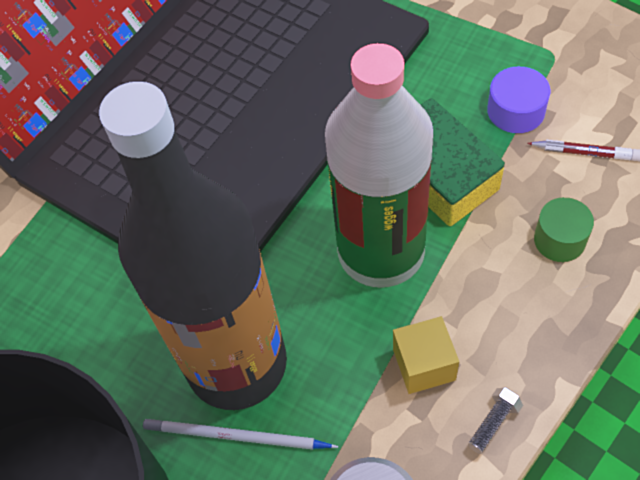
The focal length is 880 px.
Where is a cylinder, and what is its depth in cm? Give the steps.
Position in the image: (563, 229)
Edge pixels: (553, 260), (573, 199)
Span in pixels = √((573 − 553)² + (260 − 199)²) = 64 px
True span ≈ 4.9 cm
Distance from the camera = focal length × true span ÷ span in pixels = 880 × 4.9 ÷ 64 = 67.4 cm
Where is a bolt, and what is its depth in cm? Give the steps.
Position in the image: (495, 418)
Edge pixels: (474, 450), (512, 392)
Span in pixels = √((512 − 474)² + (450 − 392)²) = 69 px
True span ≈ 4.9 cm
Distance from the camera = focal length × true span ÷ span in pixels = 880 × 4.9 ÷ 69 = 62.5 cm
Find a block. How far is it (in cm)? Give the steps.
Position in the image: (425, 354)
Edge pixels: (415, 323), (436, 385)
Span in pixels = √((436 − 415)² + (385 − 323)²) = 65 px
True span ≈ 4.7 cm
Distance from the camera = focal length × true span ÷ span in pixels = 880 × 4.7 ÷ 65 = 63.6 cm
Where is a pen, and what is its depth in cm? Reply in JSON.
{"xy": [588, 149], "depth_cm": 71.6}
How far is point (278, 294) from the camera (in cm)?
67.9
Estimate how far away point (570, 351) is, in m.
0.64
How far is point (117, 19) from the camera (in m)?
0.78
